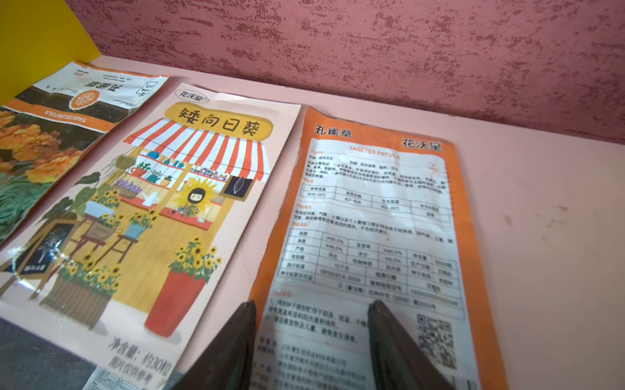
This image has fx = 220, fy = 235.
**Farther one, the point at (x=166, y=302) or the point at (x=394, y=162)?**
point at (x=394, y=162)

**Which is nearer in depth, the point at (x=80, y=169) or the point at (x=425, y=292)?**
point at (x=425, y=292)

**How far into the scene is the point at (x=151, y=209), counting from the camera (centimetres)? Digits only.**
12.9

**What distance is the point at (x=68, y=244) from the camera at (centimetres)? Digits only.**
11.5

**Where along the depth axis is the point at (x=385, y=288), counting from the camera (centimetres)? Digits only.**
10.4

**Distance, the point at (x=166, y=302) to the point at (x=394, y=162) (centimetres)? Digits only.**
14.8

